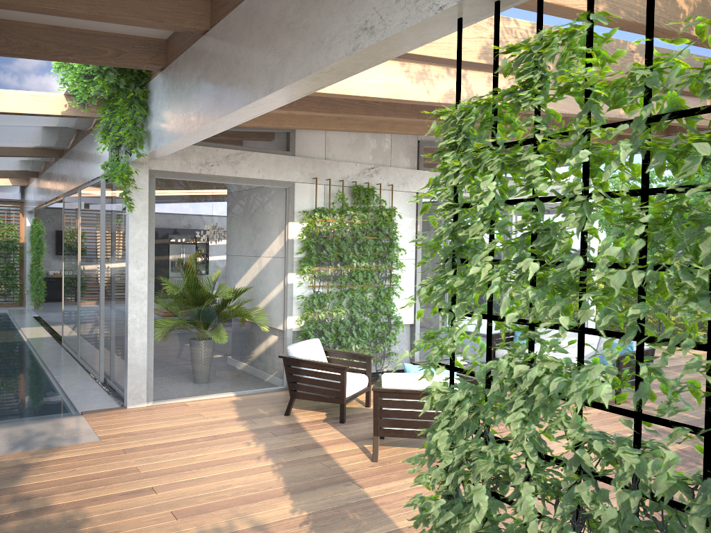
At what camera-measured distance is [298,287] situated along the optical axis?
7939mm

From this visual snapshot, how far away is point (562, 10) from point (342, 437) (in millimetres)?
4117

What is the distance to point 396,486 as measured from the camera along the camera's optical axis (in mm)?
4680

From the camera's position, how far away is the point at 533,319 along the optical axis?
2076mm

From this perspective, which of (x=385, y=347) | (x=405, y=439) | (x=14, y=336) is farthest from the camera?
(x=14, y=336)

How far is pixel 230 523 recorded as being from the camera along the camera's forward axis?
3999 millimetres

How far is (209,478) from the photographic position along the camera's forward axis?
4779mm

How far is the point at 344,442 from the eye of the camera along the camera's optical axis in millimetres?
5742

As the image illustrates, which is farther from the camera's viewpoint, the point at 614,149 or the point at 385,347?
the point at 385,347

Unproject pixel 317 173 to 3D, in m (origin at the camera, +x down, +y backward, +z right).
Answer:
(-1.21, -8.00, -0.49)

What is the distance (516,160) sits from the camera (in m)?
2.23

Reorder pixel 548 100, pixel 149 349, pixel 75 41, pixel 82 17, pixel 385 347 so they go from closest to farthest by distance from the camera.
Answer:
pixel 548 100 < pixel 82 17 < pixel 75 41 < pixel 149 349 < pixel 385 347

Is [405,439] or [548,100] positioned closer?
[548,100]

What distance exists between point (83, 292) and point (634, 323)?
8.98 m

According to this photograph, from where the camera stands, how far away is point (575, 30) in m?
1.97

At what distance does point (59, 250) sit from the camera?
19877 millimetres

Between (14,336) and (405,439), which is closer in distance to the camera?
(405,439)

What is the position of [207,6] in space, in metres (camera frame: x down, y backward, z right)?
(-1.94, -4.59, -1.10)

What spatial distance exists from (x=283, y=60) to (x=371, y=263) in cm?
504

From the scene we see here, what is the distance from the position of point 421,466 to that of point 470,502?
0.23 metres

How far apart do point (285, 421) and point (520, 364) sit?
4.64m

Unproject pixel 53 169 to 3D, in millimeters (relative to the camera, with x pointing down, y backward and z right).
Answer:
(-1933, -12290, -6036)

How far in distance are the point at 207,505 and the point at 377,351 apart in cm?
448
